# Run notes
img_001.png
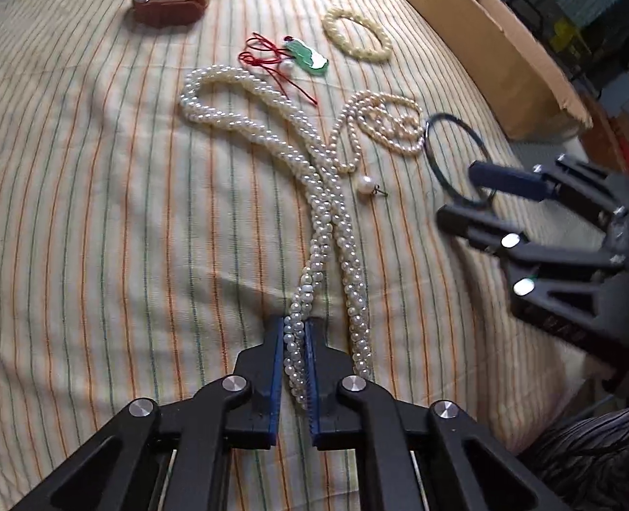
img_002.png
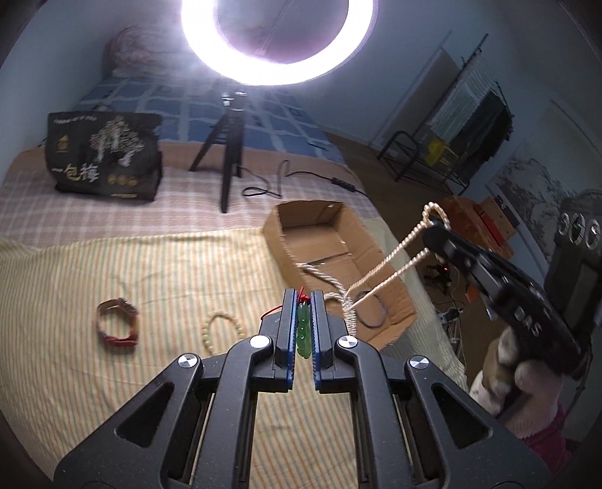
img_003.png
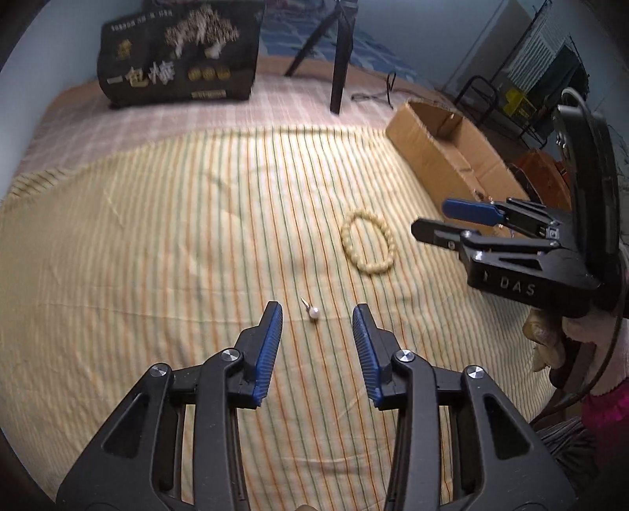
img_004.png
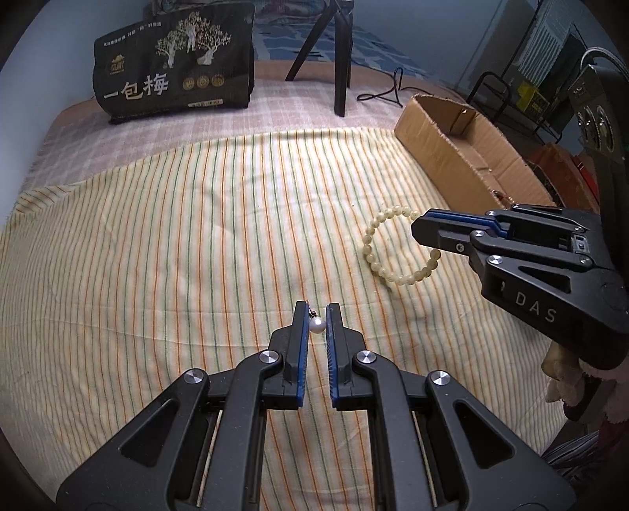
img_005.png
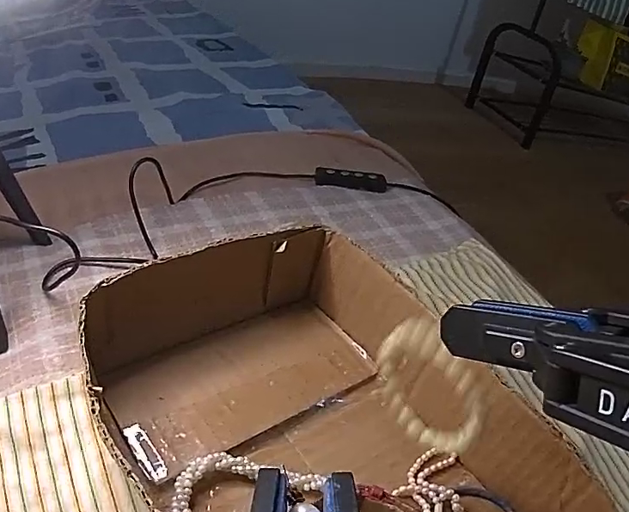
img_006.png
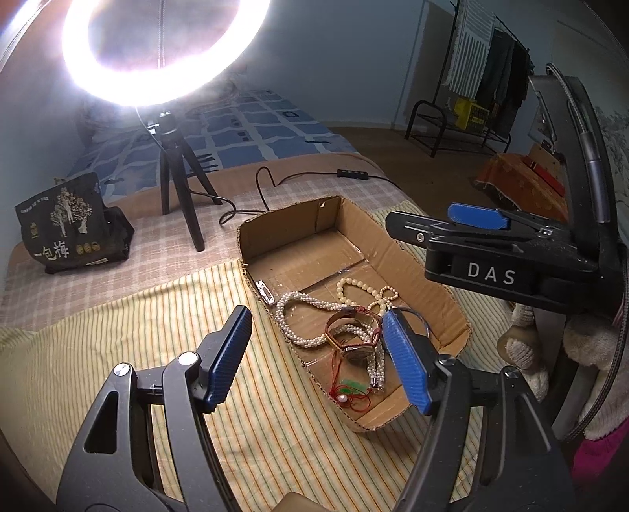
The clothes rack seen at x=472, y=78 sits 1.275 m from the camera.
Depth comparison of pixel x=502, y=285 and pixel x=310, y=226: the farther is pixel x=310, y=226.
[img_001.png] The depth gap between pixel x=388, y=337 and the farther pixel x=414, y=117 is 0.042 m.
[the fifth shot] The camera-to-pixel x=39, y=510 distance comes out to 0.212 m.
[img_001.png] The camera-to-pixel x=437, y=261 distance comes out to 0.149 m.
